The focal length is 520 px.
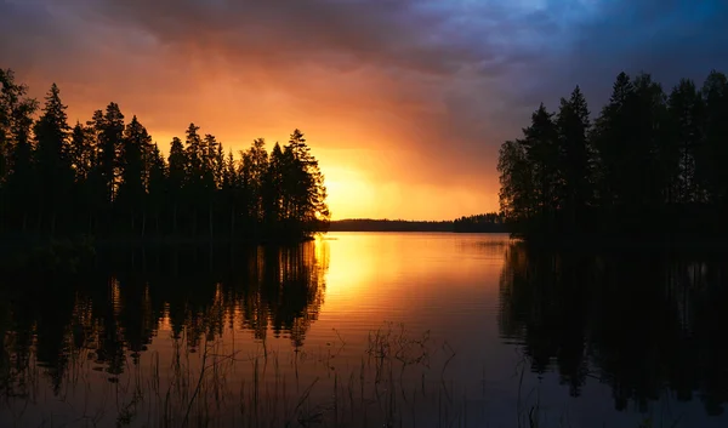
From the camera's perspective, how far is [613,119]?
232 feet

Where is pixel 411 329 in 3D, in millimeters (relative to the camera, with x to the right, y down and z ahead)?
(1888, 4542, 20422)

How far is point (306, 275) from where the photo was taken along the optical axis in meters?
39.2

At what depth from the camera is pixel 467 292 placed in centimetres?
3053

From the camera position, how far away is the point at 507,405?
467 inches

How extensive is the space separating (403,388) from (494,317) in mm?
11055

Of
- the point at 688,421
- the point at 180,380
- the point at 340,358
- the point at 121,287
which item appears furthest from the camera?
the point at 121,287

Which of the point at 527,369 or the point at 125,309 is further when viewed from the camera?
the point at 125,309

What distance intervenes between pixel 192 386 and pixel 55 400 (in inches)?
116

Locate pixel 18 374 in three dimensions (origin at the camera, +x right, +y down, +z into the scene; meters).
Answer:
(-8.93, 4.14, 13.41)

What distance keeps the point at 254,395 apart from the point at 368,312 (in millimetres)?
12571

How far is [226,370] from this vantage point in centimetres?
1431

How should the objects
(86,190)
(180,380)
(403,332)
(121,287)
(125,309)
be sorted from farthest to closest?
(86,190)
(121,287)
(125,309)
(403,332)
(180,380)

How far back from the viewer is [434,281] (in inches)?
1411

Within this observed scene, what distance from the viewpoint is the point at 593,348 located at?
1716cm

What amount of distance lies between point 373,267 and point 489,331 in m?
28.5

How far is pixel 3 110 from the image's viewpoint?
3089 cm

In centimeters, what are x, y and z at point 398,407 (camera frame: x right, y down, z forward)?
(78, 436, 1163)

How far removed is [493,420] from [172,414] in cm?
676

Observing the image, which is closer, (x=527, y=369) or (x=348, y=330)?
(x=527, y=369)

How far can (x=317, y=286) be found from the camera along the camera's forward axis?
3300cm

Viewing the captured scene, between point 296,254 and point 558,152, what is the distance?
134 feet
